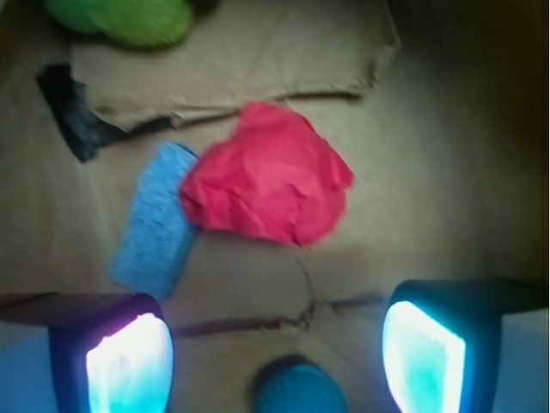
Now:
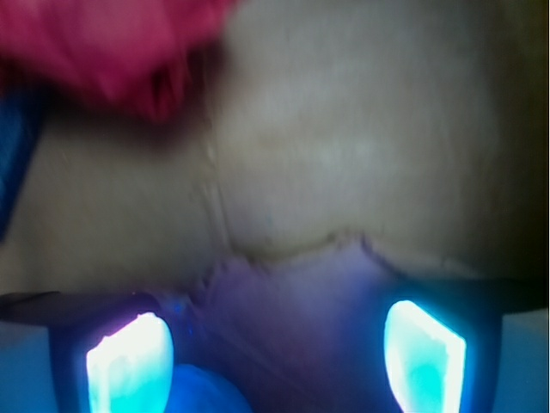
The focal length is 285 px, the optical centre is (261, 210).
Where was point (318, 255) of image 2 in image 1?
[370, 299]
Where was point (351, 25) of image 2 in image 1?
[386, 168]
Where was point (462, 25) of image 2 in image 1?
[449, 168]
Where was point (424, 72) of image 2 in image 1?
[426, 196]
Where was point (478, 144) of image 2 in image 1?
[457, 235]
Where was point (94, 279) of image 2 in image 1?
[235, 317]
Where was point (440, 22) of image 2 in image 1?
[436, 167]
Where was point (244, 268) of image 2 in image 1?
[329, 307]
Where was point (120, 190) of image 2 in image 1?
[252, 263]
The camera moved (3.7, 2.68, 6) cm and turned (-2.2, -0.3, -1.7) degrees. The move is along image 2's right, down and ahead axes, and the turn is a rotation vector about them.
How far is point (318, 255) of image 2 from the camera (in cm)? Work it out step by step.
Match in image 1: (370, 299)
Lens distortion: small
Without the rotation = (370, 299) rotated by (2.2, 0.3, 1.7) degrees = (368, 290)
Disparity in x = 368 - 318 = 50 px
Pixels from centre = 368 - 261 = 107 px
Depth = (focal length * move right - pixels from centre * move ahead) / disparity = (285 * 3.7 - 107 * 6) / 50 = (1054.5 - 642) / 50 = 412.5 / 50 = 8.2 cm
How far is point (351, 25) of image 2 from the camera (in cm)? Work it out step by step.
Match in image 1: (386, 168)
Lens distortion: too large to triangulate
Estimated depth ≈ 7.4 cm
